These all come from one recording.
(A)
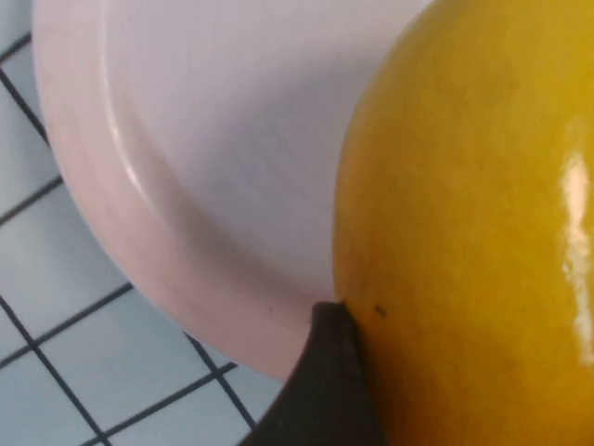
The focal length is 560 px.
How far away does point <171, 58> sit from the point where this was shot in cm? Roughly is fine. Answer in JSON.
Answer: {"value_cm": 16}
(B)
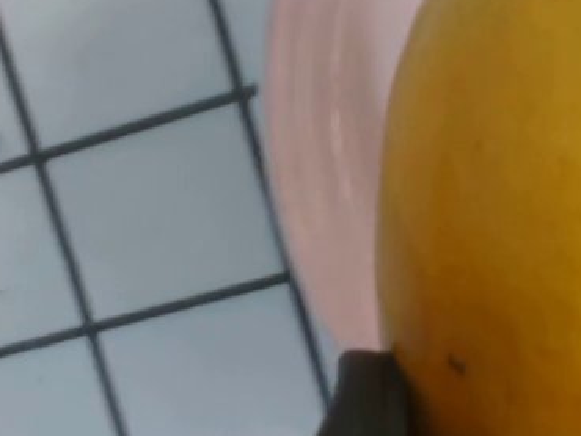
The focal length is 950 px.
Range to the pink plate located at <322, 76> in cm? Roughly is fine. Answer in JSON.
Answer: {"value_cm": 18}
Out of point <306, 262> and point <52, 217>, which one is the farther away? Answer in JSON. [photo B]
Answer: {"value": "point <52, 217>"}
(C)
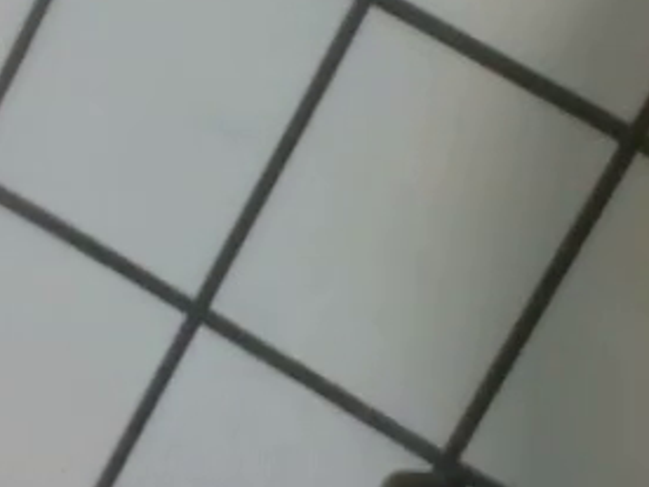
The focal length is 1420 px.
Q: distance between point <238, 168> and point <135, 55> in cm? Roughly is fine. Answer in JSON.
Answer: {"value_cm": 2}
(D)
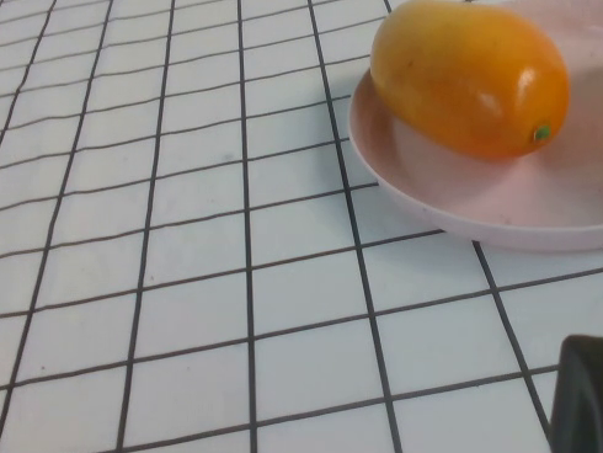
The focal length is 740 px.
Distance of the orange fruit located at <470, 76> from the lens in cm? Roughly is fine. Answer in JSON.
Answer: {"value_cm": 29}
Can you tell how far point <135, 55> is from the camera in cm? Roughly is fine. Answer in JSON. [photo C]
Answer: {"value_cm": 19}
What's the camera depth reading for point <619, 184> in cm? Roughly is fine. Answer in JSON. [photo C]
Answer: {"value_cm": 17}
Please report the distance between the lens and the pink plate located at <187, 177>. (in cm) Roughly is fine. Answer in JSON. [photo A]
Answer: {"value_cm": 17}
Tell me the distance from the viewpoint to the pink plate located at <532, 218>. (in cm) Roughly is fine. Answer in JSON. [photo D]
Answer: {"value_cm": 30}
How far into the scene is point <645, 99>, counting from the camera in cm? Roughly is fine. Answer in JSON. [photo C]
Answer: {"value_cm": 17}
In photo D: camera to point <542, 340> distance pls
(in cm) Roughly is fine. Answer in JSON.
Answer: {"value_cm": 26}
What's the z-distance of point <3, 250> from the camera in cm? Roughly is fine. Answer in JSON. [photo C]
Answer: {"value_cm": 20}
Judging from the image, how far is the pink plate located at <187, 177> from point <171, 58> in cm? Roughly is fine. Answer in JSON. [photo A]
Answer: {"value_cm": 3}
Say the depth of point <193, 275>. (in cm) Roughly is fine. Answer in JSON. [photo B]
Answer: {"value_cm": 20}
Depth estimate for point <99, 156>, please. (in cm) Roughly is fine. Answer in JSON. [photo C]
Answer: {"value_cm": 19}
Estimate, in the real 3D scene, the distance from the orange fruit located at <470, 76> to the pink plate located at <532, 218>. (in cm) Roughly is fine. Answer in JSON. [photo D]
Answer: {"value_cm": 6}
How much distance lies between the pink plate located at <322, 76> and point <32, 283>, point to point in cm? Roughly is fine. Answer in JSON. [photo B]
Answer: {"value_cm": 8}
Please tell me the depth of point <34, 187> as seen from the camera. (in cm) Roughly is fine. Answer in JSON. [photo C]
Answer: {"value_cm": 19}
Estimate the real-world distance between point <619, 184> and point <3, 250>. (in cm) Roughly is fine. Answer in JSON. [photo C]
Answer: {"value_cm": 8}
